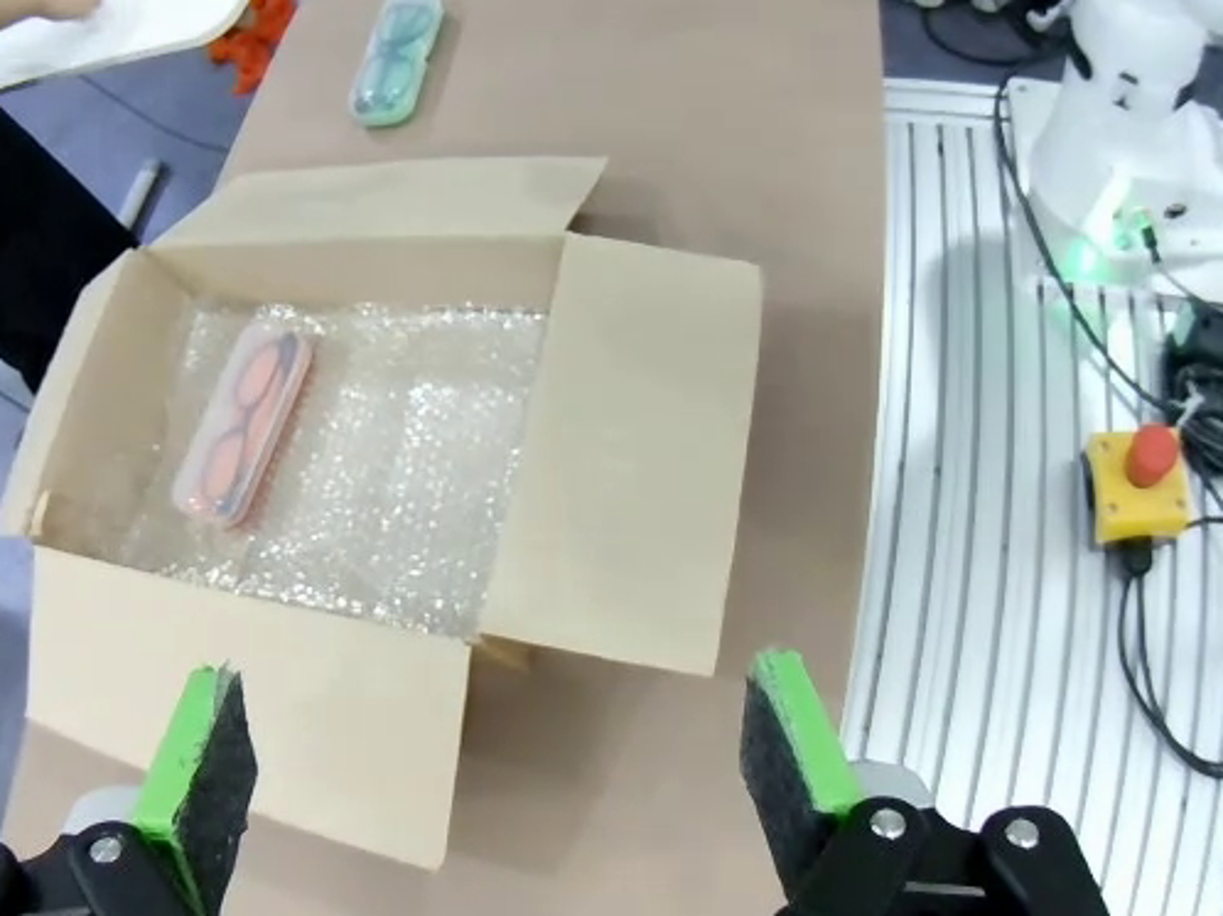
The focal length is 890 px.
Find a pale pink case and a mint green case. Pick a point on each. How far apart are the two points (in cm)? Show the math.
Pale pink case: at (244, 426), depth ≈ 64.5 cm
Mint green case: at (399, 55), depth ≈ 76.6 cm
Offset across the image ≈ 35.7 cm
Depth offset = 76.6 − 64.5 = 12.1 cm
Total distance = √(offset across the image² + depth offset²) = √(35.7² + 12.1²) = 37.7 cm
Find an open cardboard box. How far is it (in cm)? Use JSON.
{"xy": [620, 450], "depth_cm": 47.1}
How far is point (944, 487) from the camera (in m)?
0.633
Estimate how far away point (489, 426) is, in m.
0.603
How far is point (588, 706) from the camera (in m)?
0.521
